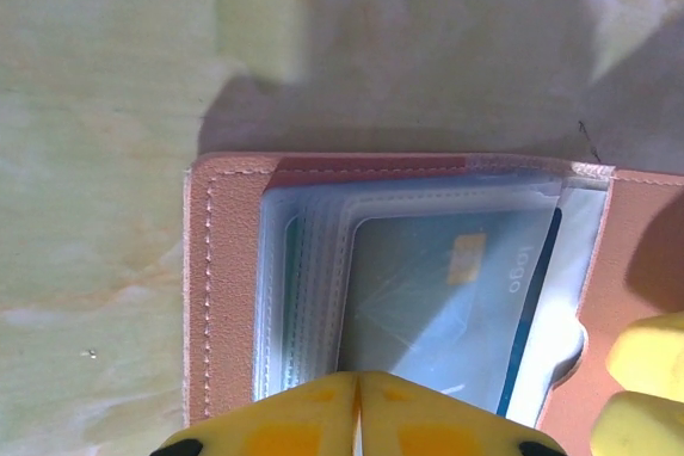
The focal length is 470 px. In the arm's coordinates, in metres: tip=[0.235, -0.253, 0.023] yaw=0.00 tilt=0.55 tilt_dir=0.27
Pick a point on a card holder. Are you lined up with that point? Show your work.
Card holder: pixel (223, 290)
Where the gripper would land: (357, 364)
Offset right in the image: about -0.023 m
Offset up in the image: about 0.019 m
Image right, in the arm's axes = (cos(yaw), sin(yaw)) = (cos(0.00), sin(0.00)) = (1.000, 0.000)
Image up, in the arm's axes = (-sin(yaw), cos(yaw)) = (0.000, 1.000)
Move = offset right * image right + offset up * image up = -0.023 * (1.000, 0.000) + 0.019 * (0.000, 1.000) = (-0.023, 0.019) m
Target = tip + move = (0.235, -0.253) + (-0.023, 0.019) = (0.212, -0.234) m
Length of the move = sqrt((-0.023)^2 + 0.019^2) = 0.030 m
Lined up (within 0.02 m)? 0.030 >= 0.02, so no
